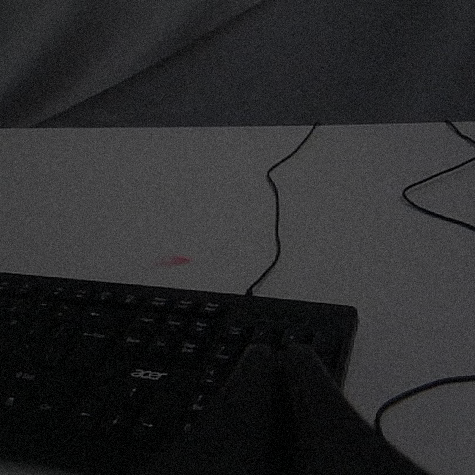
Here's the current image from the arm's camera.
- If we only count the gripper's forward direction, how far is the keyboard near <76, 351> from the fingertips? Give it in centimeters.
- 22.1 cm.
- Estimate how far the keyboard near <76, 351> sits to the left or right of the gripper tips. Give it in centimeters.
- 12.3 cm left.
